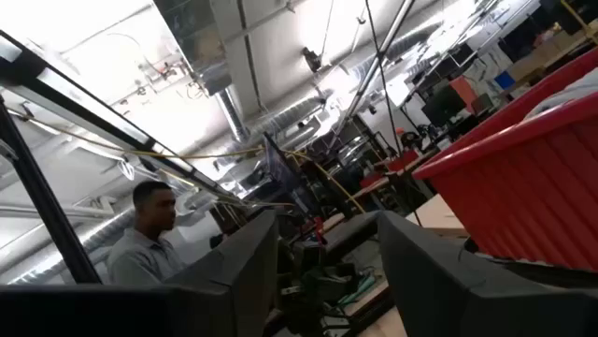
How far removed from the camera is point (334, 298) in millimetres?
528

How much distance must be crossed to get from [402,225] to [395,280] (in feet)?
0.054

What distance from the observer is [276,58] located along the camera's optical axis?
3933 mm

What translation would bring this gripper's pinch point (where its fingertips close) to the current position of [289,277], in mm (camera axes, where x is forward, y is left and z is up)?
(422, 31, -171)

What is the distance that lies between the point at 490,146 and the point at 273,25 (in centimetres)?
352.4

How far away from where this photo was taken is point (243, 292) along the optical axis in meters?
0.064

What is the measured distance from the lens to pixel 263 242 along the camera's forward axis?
0.259 feet

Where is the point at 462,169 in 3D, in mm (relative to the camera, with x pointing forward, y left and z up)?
(363, -196, 0)

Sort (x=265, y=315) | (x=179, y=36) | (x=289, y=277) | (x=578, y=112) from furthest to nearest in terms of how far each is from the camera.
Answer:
(x=179, y=36), (x=289, y=277), (x=578, y=112), (x=265, y=315)

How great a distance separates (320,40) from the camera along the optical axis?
4205 mm

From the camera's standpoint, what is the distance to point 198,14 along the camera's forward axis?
215.9cm

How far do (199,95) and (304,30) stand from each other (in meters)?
1.537

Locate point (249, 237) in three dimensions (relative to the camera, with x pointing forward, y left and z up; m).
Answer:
(0.081, 0.014, -0.018)

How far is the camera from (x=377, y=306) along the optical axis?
0.758 m

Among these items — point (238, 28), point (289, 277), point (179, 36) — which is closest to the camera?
point (289, 277)

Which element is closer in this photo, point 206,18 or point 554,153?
point 554,153

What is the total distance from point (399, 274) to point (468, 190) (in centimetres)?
34.0

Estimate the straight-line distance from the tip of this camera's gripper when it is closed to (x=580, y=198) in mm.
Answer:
279

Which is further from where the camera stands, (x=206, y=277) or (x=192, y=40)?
(x=192, y=40)

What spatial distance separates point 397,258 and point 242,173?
17.036 ft

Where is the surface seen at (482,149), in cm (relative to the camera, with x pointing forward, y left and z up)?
(30.6, -18.6, 2.1)

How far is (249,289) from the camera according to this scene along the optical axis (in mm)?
68

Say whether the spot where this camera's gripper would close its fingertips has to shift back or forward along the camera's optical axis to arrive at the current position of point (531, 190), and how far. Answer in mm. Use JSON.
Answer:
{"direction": "forward", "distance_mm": 188}

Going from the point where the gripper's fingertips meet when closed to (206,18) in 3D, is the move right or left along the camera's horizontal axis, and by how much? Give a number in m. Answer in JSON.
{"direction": "left", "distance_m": 0.710}

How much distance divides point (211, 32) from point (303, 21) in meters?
1.631

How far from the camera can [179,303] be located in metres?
0.038

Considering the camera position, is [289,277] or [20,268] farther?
[20,268]
